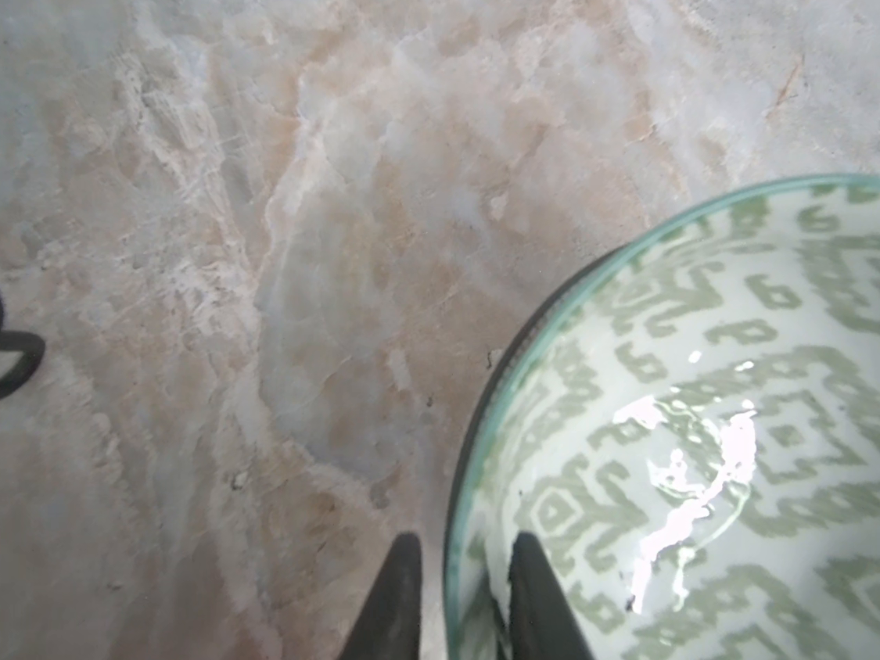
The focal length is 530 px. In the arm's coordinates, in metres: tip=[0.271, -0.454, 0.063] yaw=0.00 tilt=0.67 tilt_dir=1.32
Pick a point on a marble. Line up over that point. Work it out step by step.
Marble: at (281, 60)
Where the gripper would land: (459, 562)
Gap right in the image ≈ -0.043 m
Gap up in the image ≈ 0.112 m
Image right, in the arm's axes = (cos(yaw), sin(yaw)) = (cos(0.00), sin(0.00)) = (1.000, 0.000)
Image up, in the arm's axes = (-sin(yaw), cos(yaw)) = (0.000, 1.000)
Move = gap right × image right + gap up × image up = -0.043 × (1.000, 0.000) + 0.112 × (0.000, 1.000) = (-0.043, 0.112) m
Goal = tip + move = (0.271, -0.454) + (-0.043, 0.112) = (0.228, -0.342) m
Distance to move = √((-0.043)² + 0.112²) = 0.120 m
Lined up before the move (within 0.02 m)? 0.120 ≥ 0.02, so no
